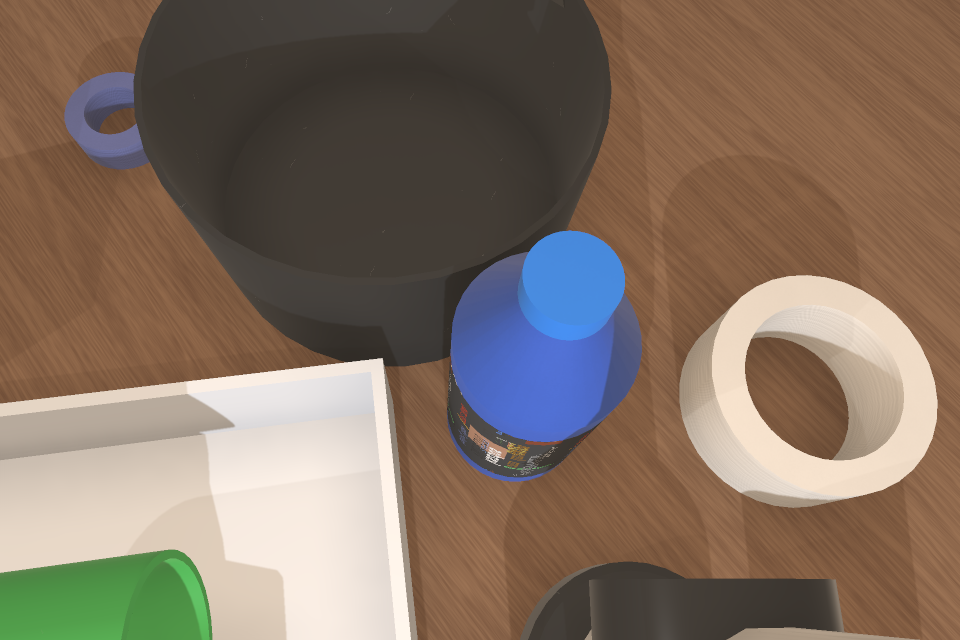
Please report the distance between the lens and the pot located at (x=371, y=151). In millimeters, please. Just the number.

415

between the spot at (x=141, y=500) and the bottle located at (x=540, y=355) which is further from camera

spot at (x=141, y=500)

Checking: how far is the spot at (x=594, y=451) from my camera right now? In millimeters, please. Just the number.

364

What's the distance to the spot at (x=111, y=537) from the camera position? In millimeters, please. Just the number.

334

Depth to the spot at (x=705, y=350), please. In millimeters, please. Just the number.

349

Could you check if the spot at (x=152, y=518) is closer to the camera than 200 millimetres?

no

Tell me the distance from the viewpoint to the spot at (x=95, y=100). In millimeters, please. Just the number.

404

How far is the spot at (x=268, y=622) from where the picture was taken? In millimeters, please. Just the number.

325

